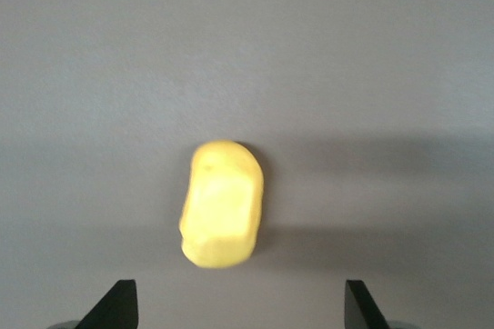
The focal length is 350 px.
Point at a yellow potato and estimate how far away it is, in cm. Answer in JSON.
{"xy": [221, 214], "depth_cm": 22.4}
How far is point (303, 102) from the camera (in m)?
0.264
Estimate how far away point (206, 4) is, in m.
0.264
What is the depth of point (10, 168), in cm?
29.2
